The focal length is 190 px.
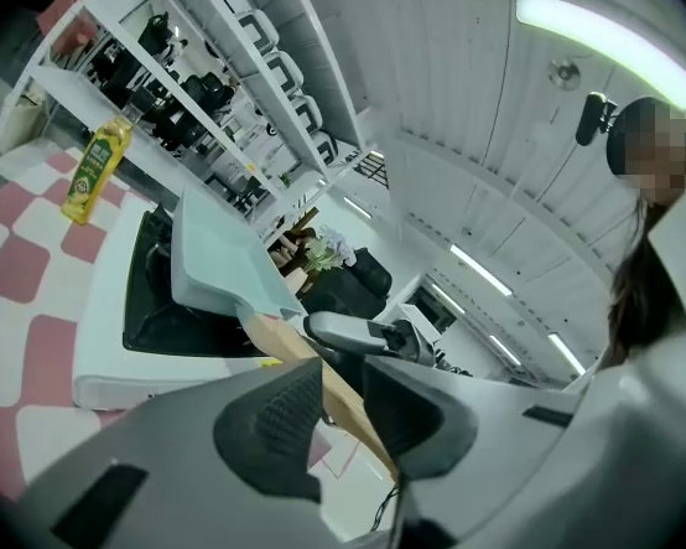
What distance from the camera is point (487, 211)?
6.912 feet

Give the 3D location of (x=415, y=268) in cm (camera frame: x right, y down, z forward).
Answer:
(187.5, -15.5, 466.1)

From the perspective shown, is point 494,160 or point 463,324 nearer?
point 494,160

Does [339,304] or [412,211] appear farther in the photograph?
[412,211]

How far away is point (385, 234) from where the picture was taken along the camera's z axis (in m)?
4.948

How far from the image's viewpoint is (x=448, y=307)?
194.60 inches

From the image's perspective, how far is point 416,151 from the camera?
2058 millimetres

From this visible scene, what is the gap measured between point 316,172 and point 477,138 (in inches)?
67.69

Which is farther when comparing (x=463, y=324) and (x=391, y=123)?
(x=463, y=324)

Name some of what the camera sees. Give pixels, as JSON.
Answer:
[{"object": "handle", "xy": [274, 337]}]

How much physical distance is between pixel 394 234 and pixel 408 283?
134.8cm

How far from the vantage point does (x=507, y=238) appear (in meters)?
2.133

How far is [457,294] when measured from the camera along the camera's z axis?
4.685m

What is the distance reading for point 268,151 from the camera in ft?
11.999

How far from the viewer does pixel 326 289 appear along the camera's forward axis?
3.859ft

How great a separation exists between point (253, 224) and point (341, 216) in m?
3.968

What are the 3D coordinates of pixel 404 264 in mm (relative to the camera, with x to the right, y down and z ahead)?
(1601, -255, 4745)

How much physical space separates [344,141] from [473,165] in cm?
147.8
